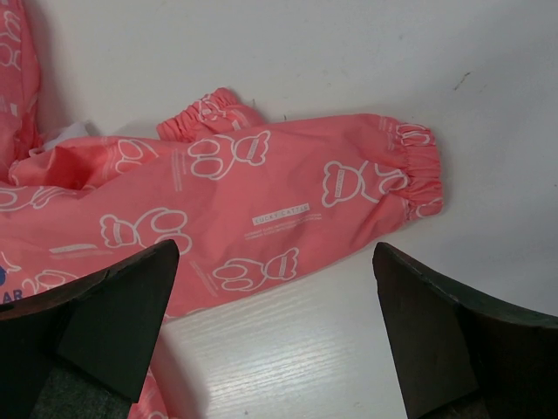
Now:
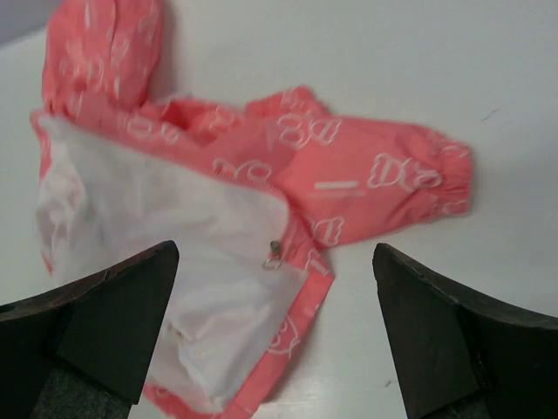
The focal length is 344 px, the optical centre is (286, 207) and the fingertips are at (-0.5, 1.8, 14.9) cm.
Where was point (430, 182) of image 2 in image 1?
[396, 185]
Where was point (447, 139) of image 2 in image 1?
[403, 124]
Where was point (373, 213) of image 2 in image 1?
[335, 235]
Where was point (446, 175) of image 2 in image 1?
[412, 171]
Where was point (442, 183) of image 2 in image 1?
[410, 183]
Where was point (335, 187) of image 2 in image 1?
[280, 217]
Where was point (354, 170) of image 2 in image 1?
[300, 191]
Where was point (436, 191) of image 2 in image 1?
[405, 194]
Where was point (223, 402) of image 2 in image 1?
out of view
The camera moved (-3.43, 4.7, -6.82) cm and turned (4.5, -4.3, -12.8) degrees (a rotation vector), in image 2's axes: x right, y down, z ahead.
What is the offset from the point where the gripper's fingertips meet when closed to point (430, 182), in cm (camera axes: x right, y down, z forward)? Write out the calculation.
Match in image 1: (396, 185)
Lens distortion: small
With the camera's turn undone = (396, 185) rotated by (-4.5, 4.3, 12.8) degrees = (424, 240)
Parallax in y = 240 − 182 = 58 px
Pixels from centre = 240 − 207 = 33 px
Depth = (focal length × move down − pixels from centre × move ahead) ÷ parallax = (344 × 4.7 − 33 × (-6.82)) ÷ 58 = (1616.8 − (-225.06)) ÷ 58 = 1841.86 ÷ 58 = 31.8 cm
Right of the camera = (x − centre x) × depth ÷ focal length = (430 − 286) × 31.8 ÷ 344 = 13.3 cm
Down from the camera = (y − centre y) × depth ÷ focal length = (182 − 207) × 31.8 ÷ 344 = -2.3 cm
Offset = (right, down, depth) − fingertips = (13.3, -2.3, 31.8) − (-0.5, 1.8, 14.9) = (13.8, -4.1, 16.9) cm
Is that point where the fingertips would close? no
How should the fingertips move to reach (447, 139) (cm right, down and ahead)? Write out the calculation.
Match in image 1: (403, 124)
Lens distortion: small
With the camera's turn undone = (403, 124) rotated by (-4.5, 4.3, 12.8) degrees = (444, 181)
Parallax in y = 181 − 139 = 42 px
Pixels from centre = 181 − 207 = -26 px
Depth = (focal length × move down − pixels from centre × move ahead) ÷ parallax = (344 × 4.7 − (-26) × (-6.82)) ÷ 42 = (1616.8 − 177.32) ÷ 42 = 1439.48 ÷ 42 = 34.3 cm
Right of the camera ≈ 16.3 cm
Down from the camera ≈ -6.9 cm
Offset = (right, down, depth) − fingertips = (16.3, -6.9, 34.3) − (-0.5, 1.8, 14.9) = (16.8, -8.7, 19.4) cm
Is that point where the fingertips would close? no
